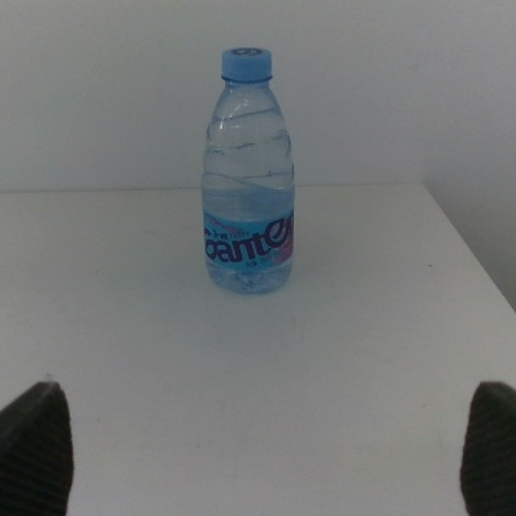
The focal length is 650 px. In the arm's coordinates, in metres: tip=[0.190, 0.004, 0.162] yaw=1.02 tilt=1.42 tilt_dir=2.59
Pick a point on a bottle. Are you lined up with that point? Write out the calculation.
Bottle: pixel (251, 171)
Spot straight below the gripper: below the picture
Error right in the picture ≈ 0.005 m
Error up in the picture ≈ 0.303 m
Picture right, in the arm's axes = (cos(yaw), sin(yaw)) = (cos(1.02), sin(1.02)) = (0.523, 0.852)
Picture up, in the arm's axes = (-sin(yaw), cos(yaw)) = (-0.852, 0.523)
Move = error right · picture right + error up · picture up = 0.005 · (0.523, 0.852) + 0.303 · (-0.852, 0.523) = (-0.256, 0.163) m
Goal = tip + move = (0.190, 0.004) + (-0.256, 0.163) = (-0.066, 0.167) m
Length of the move = √((-0.256)² + 0.163²) = 0.303 m
Lined up (within 0.02 m)? 0.303 ≥ 0.02, so no
